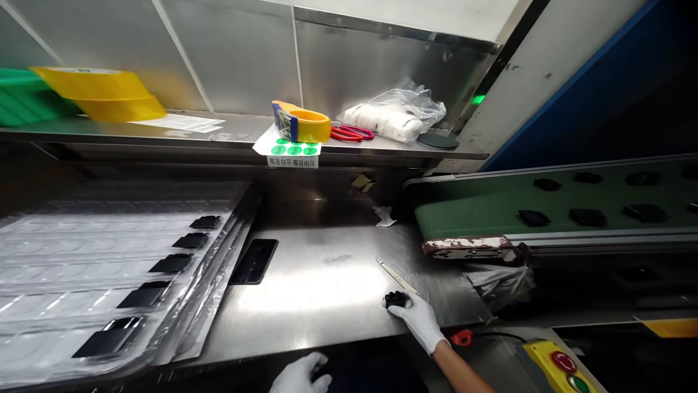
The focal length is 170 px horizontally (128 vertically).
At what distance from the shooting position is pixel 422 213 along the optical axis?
0.565 m

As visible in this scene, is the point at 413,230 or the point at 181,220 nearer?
the point at 181,220

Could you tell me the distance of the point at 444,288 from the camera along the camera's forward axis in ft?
1.668

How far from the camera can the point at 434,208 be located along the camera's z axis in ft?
1.864

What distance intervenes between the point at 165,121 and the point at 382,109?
0.463 m

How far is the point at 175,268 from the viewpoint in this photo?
0.336 m

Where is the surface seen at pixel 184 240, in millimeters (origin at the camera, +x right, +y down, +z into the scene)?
(-382, 131, 385)

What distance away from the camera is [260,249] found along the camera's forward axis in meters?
0.684

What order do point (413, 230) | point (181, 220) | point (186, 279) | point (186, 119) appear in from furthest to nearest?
point (413, 230) → point (181, 220) → point (186, 119) → point (186, 279)

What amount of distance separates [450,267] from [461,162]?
0.544m

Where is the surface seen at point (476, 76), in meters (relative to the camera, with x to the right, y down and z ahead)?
(0.299, -0.392, 0.429)

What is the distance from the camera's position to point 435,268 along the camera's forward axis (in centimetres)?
55.7

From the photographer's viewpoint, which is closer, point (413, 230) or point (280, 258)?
point (280, 258)

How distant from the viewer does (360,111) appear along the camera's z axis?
414 mm

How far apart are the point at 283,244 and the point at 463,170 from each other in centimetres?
83.5

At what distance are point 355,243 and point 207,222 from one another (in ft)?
1.392

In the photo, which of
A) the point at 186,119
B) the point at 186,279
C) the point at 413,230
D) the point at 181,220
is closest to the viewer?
the point at 186,279

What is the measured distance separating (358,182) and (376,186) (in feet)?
0.299

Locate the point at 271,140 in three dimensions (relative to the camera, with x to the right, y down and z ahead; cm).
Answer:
(-15.7, -13.6, 32.0)

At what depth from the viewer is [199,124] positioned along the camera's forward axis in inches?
14.06

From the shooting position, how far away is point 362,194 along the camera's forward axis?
0.736 m

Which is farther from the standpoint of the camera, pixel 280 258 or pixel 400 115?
pixel 280 258

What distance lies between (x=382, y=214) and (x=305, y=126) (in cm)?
49.7
